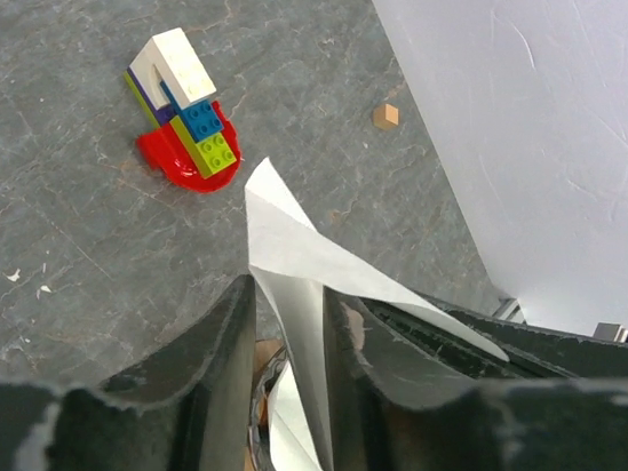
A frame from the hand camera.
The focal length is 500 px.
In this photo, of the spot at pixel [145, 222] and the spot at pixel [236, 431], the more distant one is the spot at pixel [145, 222].
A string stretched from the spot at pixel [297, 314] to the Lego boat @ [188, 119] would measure thirteen inches.
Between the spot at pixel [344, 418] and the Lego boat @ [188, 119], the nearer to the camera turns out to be the spot at pixel [344, 418].
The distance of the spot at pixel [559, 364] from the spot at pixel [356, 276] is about two inches.
